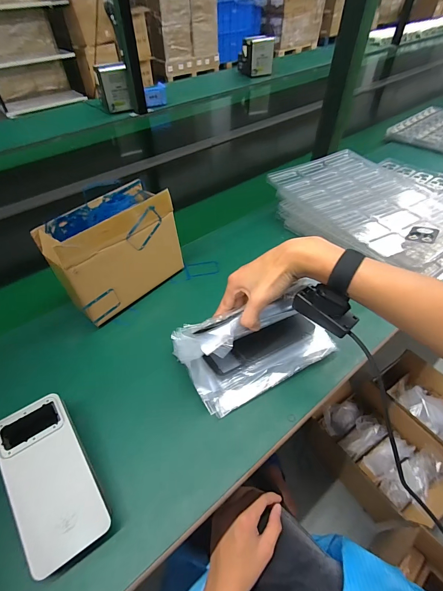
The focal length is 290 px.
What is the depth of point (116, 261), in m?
0.428
